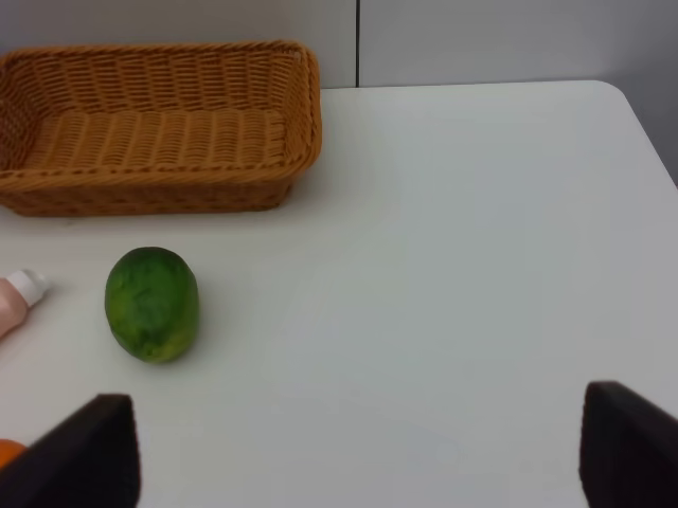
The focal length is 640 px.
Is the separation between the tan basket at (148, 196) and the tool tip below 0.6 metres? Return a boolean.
true
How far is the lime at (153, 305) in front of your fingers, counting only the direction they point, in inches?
Around 10.7 inches forward.
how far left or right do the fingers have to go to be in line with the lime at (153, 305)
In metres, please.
Should be 0.123 metres to the left.
